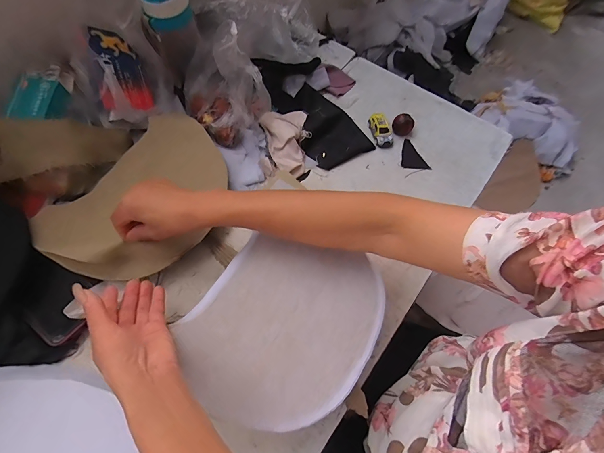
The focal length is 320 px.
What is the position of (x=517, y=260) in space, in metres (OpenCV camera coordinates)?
(0.153, 0.024, 0.228)

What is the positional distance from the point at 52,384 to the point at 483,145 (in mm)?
697

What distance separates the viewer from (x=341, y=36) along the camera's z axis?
1.219 metres

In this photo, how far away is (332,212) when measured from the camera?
1.081 feet

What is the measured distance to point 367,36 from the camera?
118.7 cm

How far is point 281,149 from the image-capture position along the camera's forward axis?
527mm

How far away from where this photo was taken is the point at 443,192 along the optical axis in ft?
1.714

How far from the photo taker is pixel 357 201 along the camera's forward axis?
0.324m

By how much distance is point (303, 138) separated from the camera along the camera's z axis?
1.763 ft

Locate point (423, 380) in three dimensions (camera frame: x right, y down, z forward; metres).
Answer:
(0.168, 0.212, 0.439)

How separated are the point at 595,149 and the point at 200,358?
4.314 feet

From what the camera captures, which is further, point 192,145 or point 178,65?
point 178,65

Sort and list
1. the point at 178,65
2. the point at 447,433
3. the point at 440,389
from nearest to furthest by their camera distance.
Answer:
the point at 447,433, the point at 440,389, the point at 178,65

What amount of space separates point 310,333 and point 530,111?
1.050 meters

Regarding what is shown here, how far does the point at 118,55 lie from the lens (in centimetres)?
52.4

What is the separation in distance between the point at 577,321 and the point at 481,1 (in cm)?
139.2

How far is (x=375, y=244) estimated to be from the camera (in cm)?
32.5

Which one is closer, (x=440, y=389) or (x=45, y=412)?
(x=45, y=412)

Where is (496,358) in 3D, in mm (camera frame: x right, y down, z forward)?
(154, 104, 253)

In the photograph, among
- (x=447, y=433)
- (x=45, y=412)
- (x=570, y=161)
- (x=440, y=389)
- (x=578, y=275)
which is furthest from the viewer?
(x=570, y=161)

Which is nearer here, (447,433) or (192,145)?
(447,433)

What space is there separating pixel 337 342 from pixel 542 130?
100.3 cm

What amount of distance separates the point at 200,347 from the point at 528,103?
1162mm
